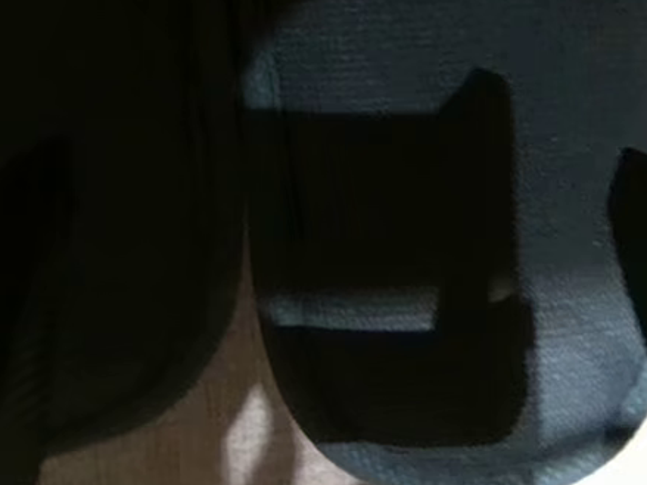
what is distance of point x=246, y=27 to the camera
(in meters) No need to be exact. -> I'd estimate 0.15 meters.
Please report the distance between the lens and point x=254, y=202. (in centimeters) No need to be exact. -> 16 centimeters or so.
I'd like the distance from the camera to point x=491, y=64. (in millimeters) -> Depth: 160 millimeters.
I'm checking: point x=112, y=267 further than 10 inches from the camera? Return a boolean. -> False
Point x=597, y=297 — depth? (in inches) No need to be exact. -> 7 inches, roughly.
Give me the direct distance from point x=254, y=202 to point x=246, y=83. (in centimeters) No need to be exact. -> ~2 centimeters
